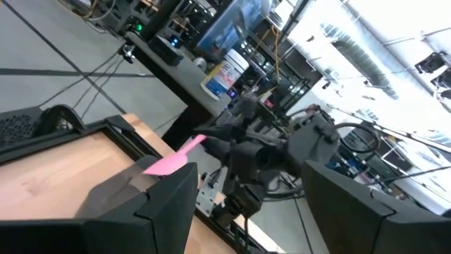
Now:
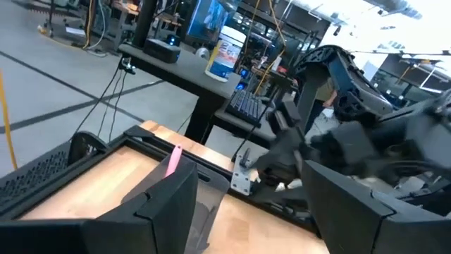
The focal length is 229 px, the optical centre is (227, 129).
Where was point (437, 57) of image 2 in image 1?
[401, 137]
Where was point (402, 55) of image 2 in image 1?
[374, 125]
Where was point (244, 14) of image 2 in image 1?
[249, 41]
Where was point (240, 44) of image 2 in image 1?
[241, 71]
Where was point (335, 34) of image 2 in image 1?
[323, 88]
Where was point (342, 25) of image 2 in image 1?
[332, 82]
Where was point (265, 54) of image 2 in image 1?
[257, 84]
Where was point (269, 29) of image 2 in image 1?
[267, 63]
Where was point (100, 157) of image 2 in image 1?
[74, 137]
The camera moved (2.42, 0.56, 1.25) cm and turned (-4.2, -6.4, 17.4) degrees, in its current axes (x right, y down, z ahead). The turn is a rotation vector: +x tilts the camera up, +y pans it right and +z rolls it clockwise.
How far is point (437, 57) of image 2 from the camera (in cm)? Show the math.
In image 1: (401, 137)
Lens distortion: small
Without the rotation = (401, 137) rotated by (4.2, 6.4, -17.4) degrees = (438, 58)
Parallax in x = 438 - 437 = 1 px, too small to triangulate
Depth by eye ~ 389.1 cm
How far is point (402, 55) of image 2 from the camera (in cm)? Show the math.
In image 1: (374, 125)
Lens distortion: small
Without the rotation = (374, 125) rotated by (4.2, 6.4, -17.4) degrees = (403, 55)
Parallax in x = 403 - 402 = 1 px, too small to triangulate
Depth by eye ~ 405.0 cm
